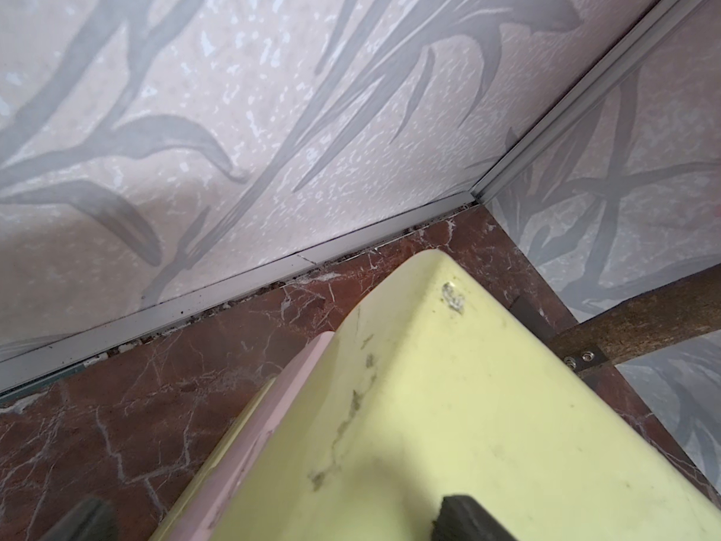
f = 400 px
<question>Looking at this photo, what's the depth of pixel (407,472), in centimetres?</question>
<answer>10.3 centimetres or so.</answer>
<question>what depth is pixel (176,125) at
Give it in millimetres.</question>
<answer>It's about 212 millimetres away.</answer>
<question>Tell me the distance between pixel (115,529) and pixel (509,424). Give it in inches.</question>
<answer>~4.6 inches</answer>
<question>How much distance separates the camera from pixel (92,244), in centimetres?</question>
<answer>That's 23.1 centimetres.</answer>
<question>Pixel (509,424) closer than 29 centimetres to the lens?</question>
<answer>yep</answer>
